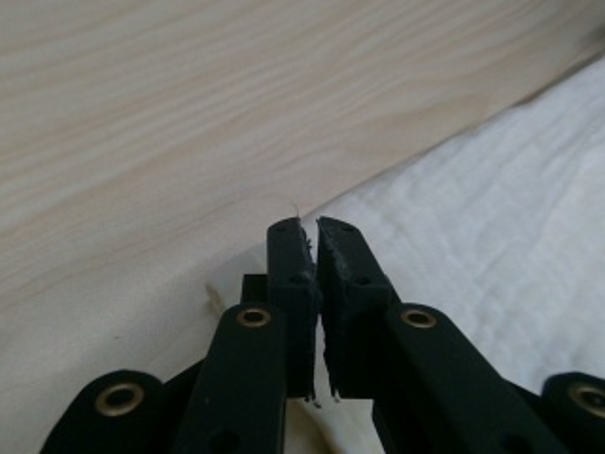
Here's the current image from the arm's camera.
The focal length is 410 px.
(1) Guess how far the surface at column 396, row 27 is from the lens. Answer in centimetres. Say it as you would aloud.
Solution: Twenty-one centimetres.
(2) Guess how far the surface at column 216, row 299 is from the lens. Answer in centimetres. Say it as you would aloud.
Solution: Thirteen centimetres.
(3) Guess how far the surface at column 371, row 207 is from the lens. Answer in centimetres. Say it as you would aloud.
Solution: Fifteen centimetres.
